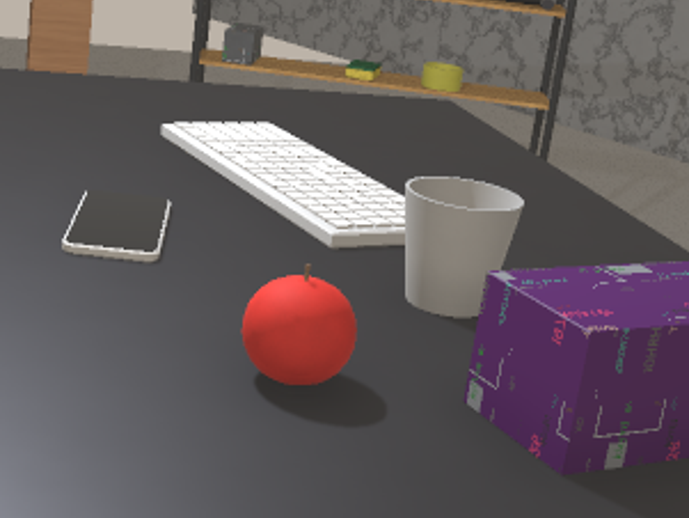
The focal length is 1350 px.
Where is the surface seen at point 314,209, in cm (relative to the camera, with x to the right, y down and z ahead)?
(-2.6, -4.2, 114.7)

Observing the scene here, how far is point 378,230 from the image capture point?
1.125 meters

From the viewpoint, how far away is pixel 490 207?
1.027m

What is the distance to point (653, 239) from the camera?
126.9cm

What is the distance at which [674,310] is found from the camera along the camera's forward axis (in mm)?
796

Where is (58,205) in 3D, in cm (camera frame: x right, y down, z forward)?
(-24.0, -4.5, 111.6)

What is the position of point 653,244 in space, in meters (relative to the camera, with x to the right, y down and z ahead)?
(0.282, -0.014, 1.254)

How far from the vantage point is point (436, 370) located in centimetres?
89.0

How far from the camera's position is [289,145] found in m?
1.355

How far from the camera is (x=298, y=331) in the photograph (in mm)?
797

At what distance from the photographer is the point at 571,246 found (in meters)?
1.209

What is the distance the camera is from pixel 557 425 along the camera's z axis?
768mm
